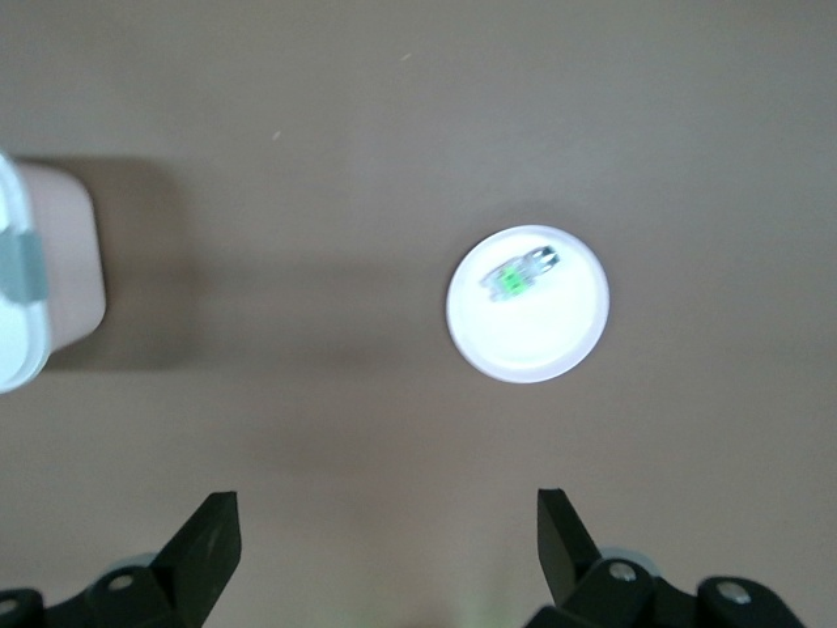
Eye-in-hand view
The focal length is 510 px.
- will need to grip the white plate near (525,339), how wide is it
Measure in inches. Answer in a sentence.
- My estimate is 7.4 inches.
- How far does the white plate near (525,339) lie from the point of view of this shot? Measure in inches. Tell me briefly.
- Looks like 24.0 inches.
